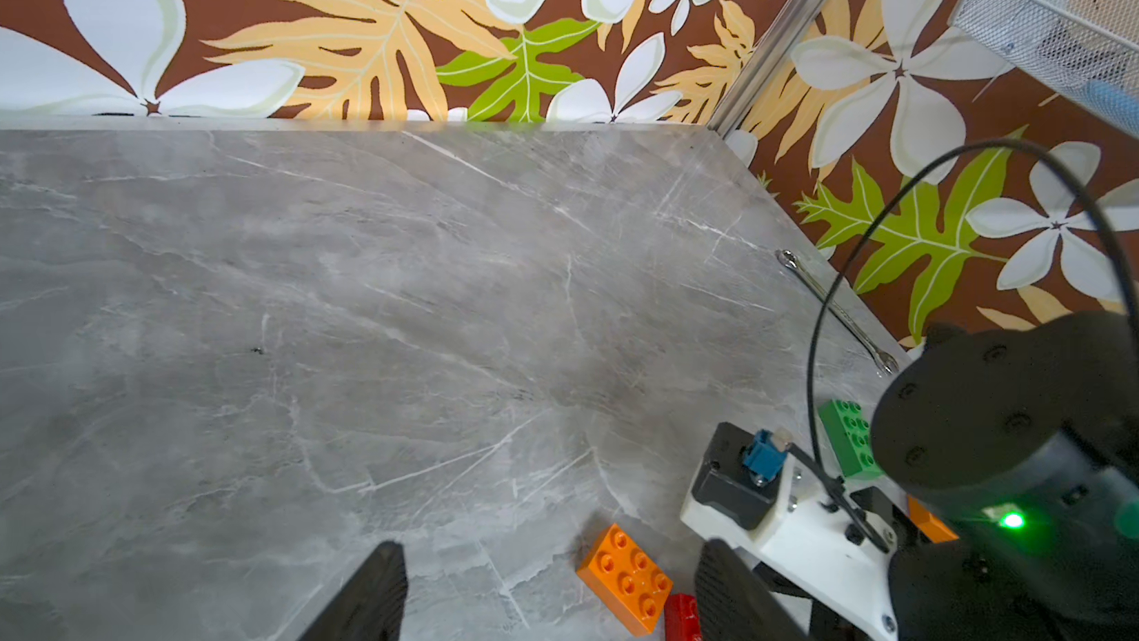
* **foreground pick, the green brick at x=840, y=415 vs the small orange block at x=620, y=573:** small orange block
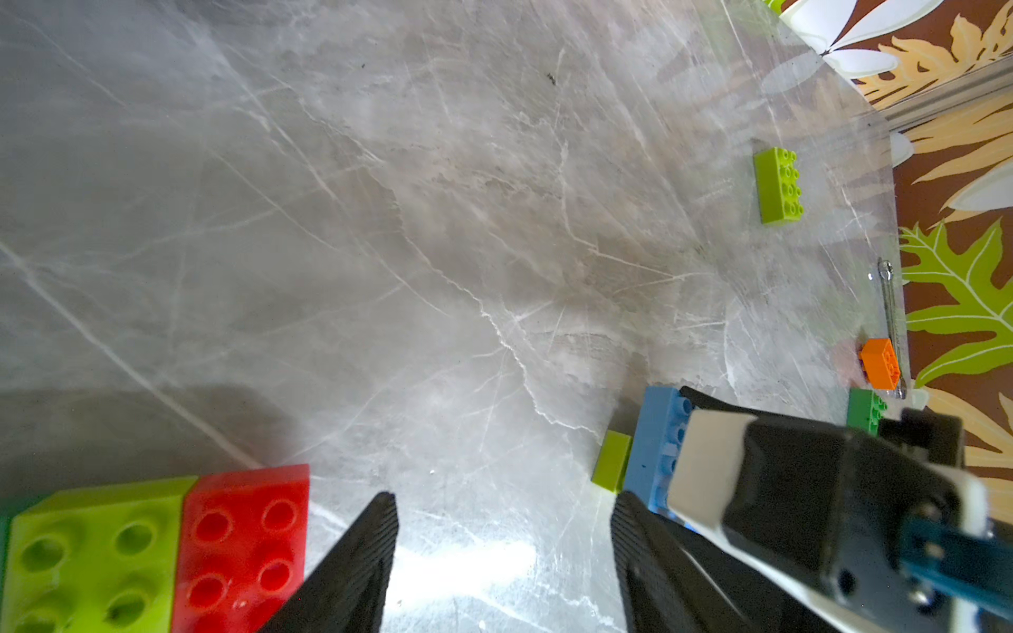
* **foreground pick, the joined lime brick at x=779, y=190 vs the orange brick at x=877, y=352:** joined lime brick
